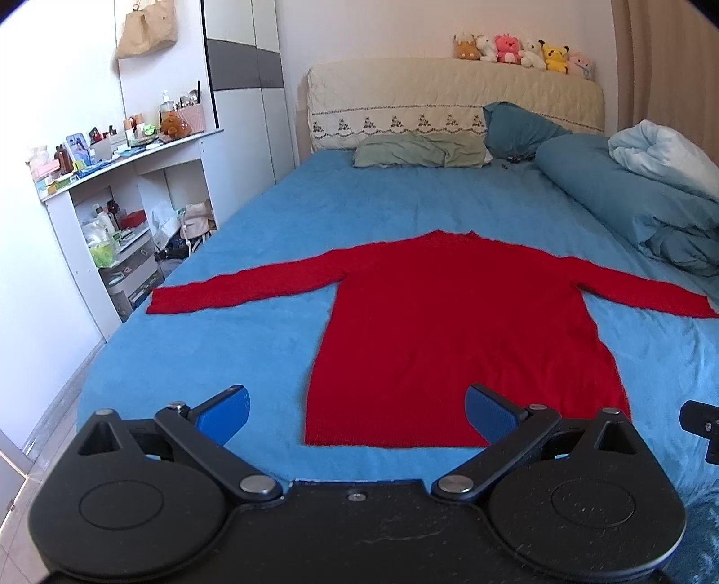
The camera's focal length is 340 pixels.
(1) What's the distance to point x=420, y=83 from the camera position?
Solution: 1.493 m
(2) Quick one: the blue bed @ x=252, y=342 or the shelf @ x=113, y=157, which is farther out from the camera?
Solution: the shelf
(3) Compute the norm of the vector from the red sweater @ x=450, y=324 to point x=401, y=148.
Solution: 1.154 m
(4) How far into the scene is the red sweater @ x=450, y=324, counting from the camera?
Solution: 0.487 m
